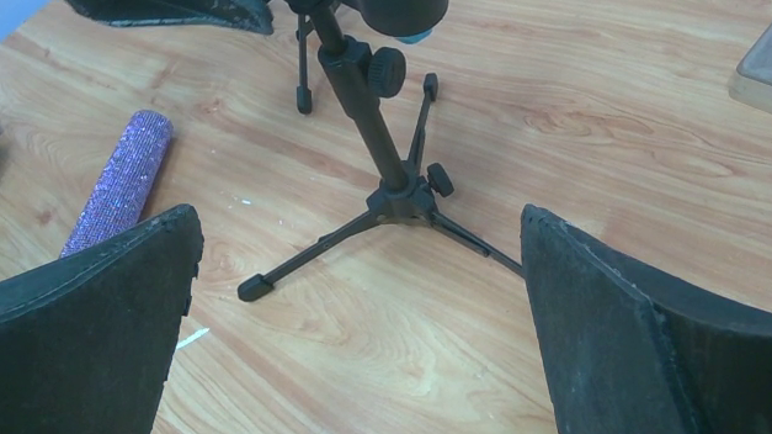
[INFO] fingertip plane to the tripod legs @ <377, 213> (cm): 10.1
